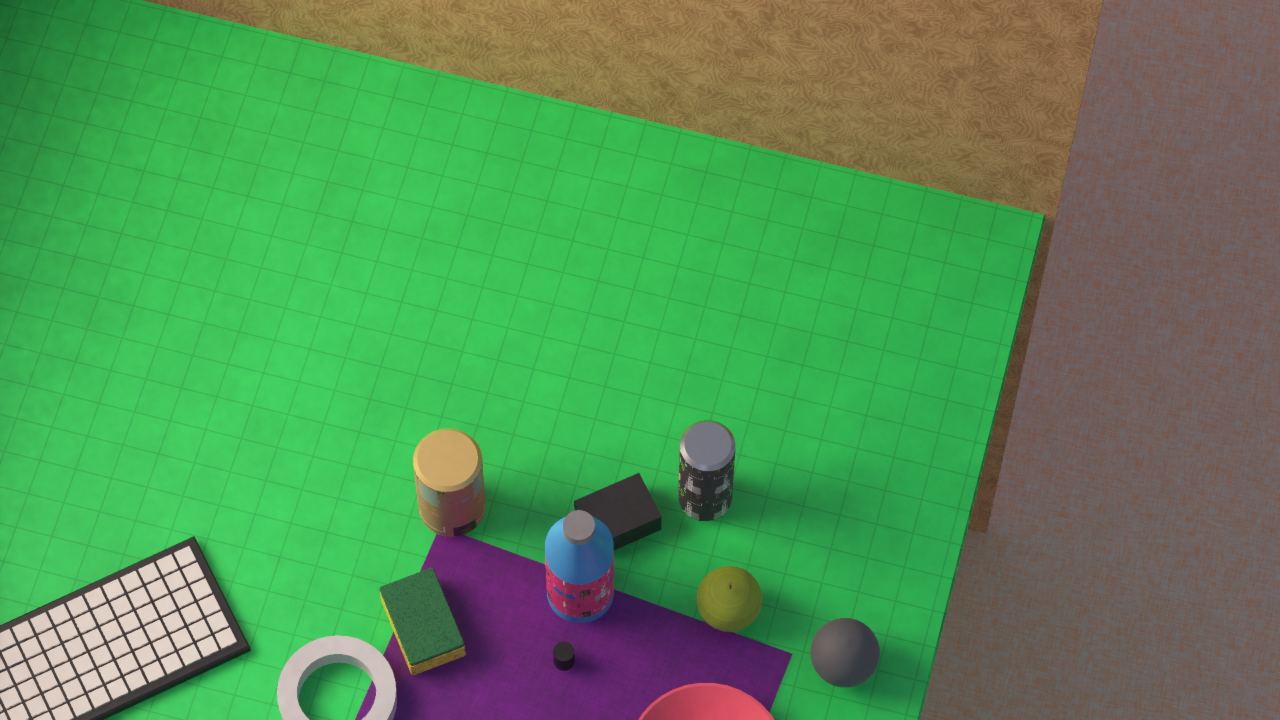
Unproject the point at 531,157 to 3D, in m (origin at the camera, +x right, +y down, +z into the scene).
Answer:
(-0.111, -0.207, 4.088)

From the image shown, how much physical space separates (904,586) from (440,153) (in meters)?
0.662

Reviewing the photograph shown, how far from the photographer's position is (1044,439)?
16.027ft

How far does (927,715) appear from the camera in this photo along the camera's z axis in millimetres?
4735

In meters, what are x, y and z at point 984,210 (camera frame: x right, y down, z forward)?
(0.351, -0.152, 4.065)

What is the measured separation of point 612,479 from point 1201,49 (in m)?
1.484

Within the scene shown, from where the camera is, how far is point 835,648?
12.459 feet

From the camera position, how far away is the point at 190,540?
3895 millimetres

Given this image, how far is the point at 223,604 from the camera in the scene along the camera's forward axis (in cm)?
386.7

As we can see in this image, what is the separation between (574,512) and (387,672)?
0.255 m

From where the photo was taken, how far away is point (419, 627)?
383.7cm

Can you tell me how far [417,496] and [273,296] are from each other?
288mm

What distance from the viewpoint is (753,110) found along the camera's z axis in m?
4.028

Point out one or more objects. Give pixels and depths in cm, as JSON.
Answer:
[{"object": "cap", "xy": [563, 656], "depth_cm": 383.1}, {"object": "can", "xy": [706, 470], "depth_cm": 380.2}]

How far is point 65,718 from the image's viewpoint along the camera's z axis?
3.814 meters
